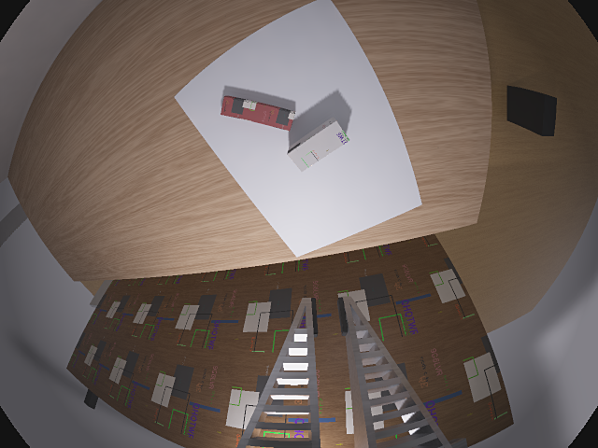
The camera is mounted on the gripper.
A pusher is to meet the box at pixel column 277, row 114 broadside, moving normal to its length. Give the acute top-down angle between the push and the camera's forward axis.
17°
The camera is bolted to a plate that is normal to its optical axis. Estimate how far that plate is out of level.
36°
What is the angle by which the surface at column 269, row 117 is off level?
0°
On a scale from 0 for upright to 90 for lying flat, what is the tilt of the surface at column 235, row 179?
88°
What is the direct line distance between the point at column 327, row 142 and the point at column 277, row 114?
93 mm
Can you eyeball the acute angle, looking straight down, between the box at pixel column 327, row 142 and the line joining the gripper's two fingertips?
38°
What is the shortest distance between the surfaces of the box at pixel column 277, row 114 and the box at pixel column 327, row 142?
24 mm
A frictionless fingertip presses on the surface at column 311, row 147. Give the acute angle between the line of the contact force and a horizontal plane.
90°
